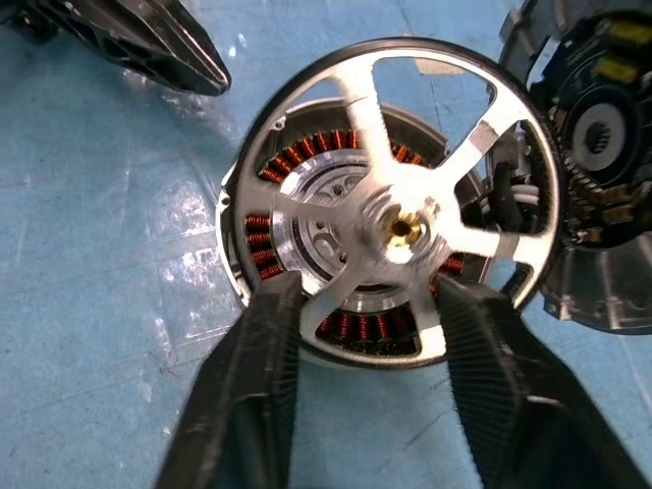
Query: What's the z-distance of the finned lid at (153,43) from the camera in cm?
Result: 13.9 cm
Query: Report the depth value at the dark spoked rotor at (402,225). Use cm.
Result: 9.5 cm
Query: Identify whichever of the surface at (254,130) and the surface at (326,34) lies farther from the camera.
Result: the surface at (326,34)
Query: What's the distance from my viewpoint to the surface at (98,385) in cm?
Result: 13.4 cm
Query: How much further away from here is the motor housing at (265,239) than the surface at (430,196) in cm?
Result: 2.3 cm
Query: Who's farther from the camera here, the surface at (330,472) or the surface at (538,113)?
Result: the surface at (330,472)
